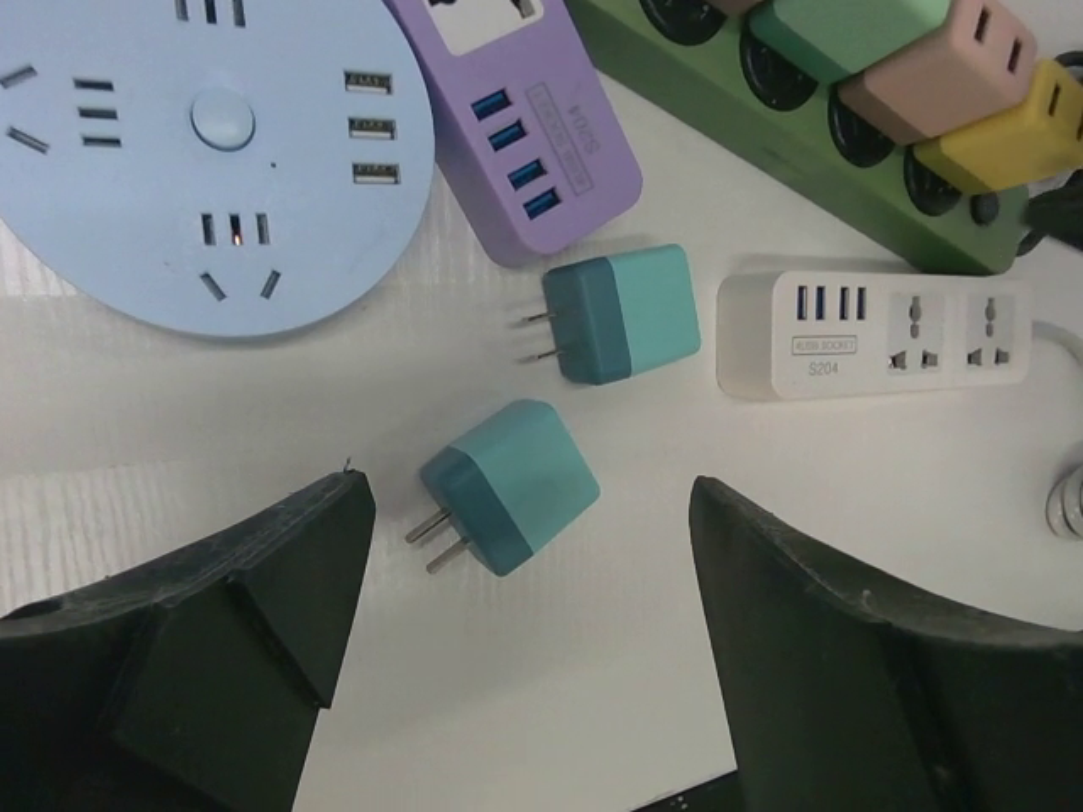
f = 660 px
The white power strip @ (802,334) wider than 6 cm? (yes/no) no
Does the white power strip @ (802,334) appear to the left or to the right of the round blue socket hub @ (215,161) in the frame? right
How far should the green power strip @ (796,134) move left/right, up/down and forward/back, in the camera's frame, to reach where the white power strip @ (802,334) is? 0.5 cm right, then 7.2 cm down, then 0.7 cm forward
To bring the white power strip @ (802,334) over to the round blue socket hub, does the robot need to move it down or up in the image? up
